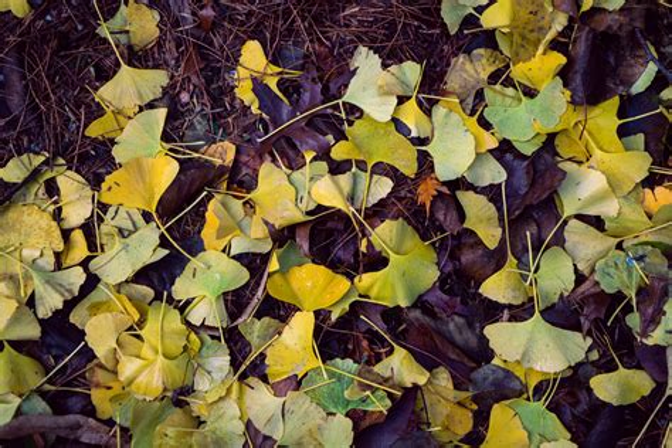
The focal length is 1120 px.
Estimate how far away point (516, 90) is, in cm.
78.4
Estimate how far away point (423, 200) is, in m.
0.778
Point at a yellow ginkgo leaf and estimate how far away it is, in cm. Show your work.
Location: (308, 287)
Endpoints: (267, 285), (349, 288)
Apparent size = sqrt((349 - 267)**2 + (288 - 285)**2) = 82 px
Real size ~ 5.6 cm
Distance = focal length * real size / apparent size = 1120 * 5.6 / 82 = 76.5 cm
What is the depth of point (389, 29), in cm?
80.3
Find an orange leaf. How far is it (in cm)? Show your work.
Location: (430, 190)
Endpoints: (427, 214), (435, 176)
Apparent size = sqrt((435 - 427)**2 + (214 - 176)**2) = 39 px
Real size ~ 2.7 cm
Distance = focal length * real size / apparent size = 1120 * 2.7 / 39 = 77.5 cm
